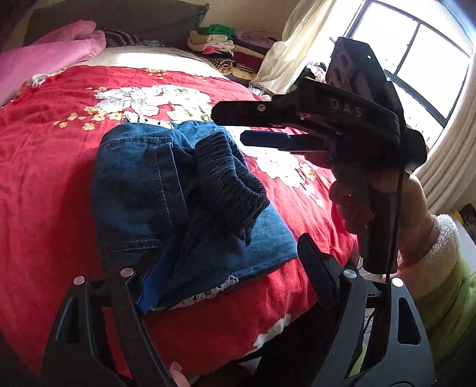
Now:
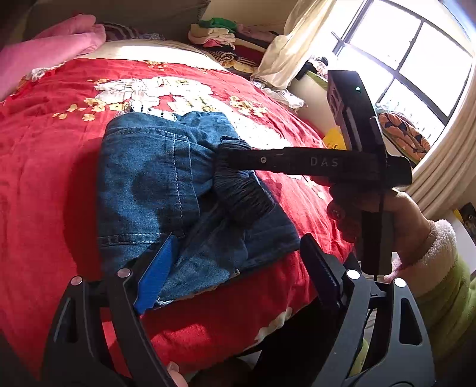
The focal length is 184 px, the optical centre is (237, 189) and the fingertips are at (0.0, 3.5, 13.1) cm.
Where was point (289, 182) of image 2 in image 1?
[287, 191]
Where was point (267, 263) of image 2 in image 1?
[264, 270]
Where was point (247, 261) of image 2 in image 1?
[245, 269]
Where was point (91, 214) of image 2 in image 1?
[90, 224]
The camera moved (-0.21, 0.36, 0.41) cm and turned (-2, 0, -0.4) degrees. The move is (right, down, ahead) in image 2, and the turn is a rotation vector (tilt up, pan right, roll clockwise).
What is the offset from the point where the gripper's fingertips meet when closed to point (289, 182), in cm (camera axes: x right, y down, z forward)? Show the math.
Match in image 1: (287, 191)
Lens distortion: small
Corrected for the turn = (287, 191) rotated by (2, 0, 0.4) degrees = (287, 185)
Parallax in y = 185 − 182 = 3 px, too small to triangulate
Depth by eye ≈ 28.0 cm
Right of the camera ≈ 8.0 cm
Down from the camera ≈ -1.2 cm
Offset = (right, down, depth) − fingertips = (8.0, -1.2, 28.0) − (0.0, 3.5, 13.1) = (8.0, -4.7, 14.9) cm
Between the fingers? no
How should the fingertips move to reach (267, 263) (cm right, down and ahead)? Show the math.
Match in image 1: (264, 270)
Lens distortion: small
Corrected for the turn = (264, 270) rotated by (2, 0, 0.4) degrees = (263, 263)
Parallax in x = 263 − 267 = -4 px, too small to triangulate
Depth by eye ≈ 15.9 cm
Right of the camera ≈ 2.7 cm
Down from the camera ≈ 6.8 cm
Offset = (right, down, depth) − fingertips = (2.7, 6.8, 15.9) − (0.0, 3.5, 13.1) = (2.7, 3.3, 2.8) cm
Between the fingers? no
